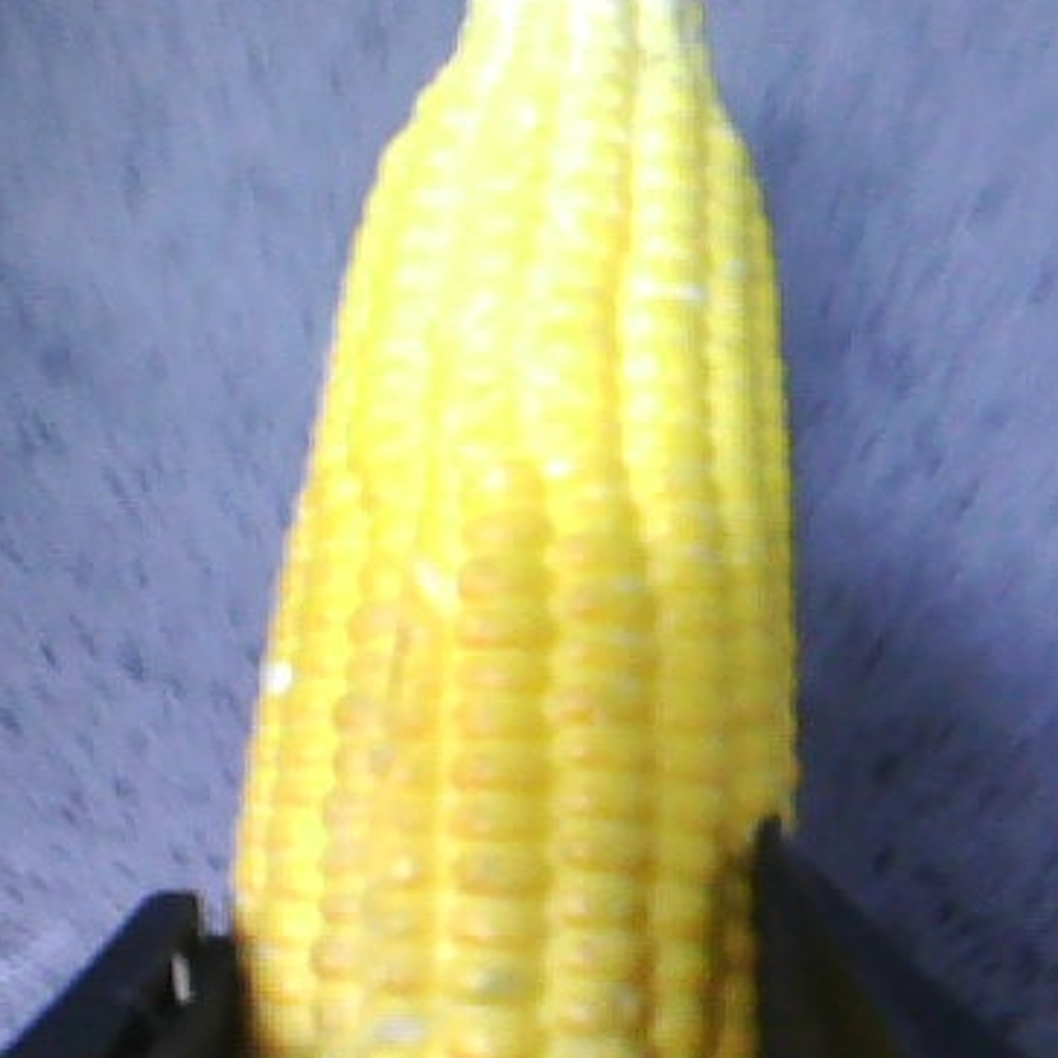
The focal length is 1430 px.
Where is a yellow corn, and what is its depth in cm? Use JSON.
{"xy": [520, 741], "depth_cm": 9.7}
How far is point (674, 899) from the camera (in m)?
0.097
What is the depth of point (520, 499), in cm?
10.5
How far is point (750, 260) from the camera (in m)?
0.124
